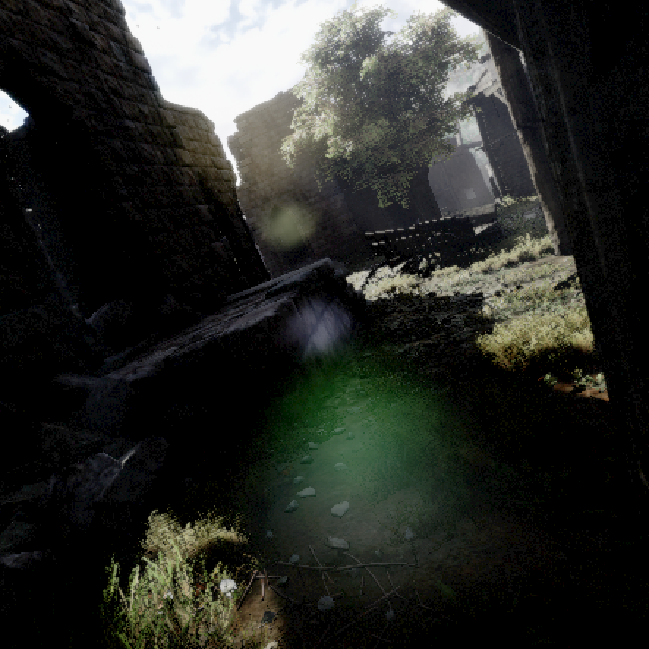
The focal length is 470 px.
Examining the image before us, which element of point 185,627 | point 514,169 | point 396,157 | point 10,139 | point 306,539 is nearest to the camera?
point 185,627

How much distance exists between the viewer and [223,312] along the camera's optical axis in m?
6.31

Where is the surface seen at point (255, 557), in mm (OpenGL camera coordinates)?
(-349, -1144, -2482)

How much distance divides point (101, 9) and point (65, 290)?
20.7ft

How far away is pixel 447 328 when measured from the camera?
6.14 m

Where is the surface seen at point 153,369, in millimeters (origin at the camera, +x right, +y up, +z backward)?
(-1598, -404, -4367)

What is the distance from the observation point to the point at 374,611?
6.19 ft

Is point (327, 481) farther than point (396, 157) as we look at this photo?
No

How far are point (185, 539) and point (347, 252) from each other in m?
26.2

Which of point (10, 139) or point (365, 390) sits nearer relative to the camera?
point (365, 390)

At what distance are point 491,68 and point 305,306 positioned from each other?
26.2 meters

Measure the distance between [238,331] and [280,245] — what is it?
24.9 metres

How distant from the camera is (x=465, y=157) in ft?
128

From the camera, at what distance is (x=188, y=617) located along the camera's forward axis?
1.95m

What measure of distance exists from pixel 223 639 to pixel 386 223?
28052mm

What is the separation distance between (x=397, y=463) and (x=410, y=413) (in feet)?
1.99

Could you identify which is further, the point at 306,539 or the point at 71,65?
the point at 71,65

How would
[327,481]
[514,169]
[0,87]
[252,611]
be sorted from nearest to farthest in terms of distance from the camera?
[252,611] → [327,481] → [0,87] → [514,169]

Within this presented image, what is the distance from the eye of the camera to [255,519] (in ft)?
9.23

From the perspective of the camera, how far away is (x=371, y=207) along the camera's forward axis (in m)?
28.3

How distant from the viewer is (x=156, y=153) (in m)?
8.15

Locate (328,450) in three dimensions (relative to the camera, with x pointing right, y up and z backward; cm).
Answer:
(3, -89, -353)

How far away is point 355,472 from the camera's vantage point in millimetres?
2978
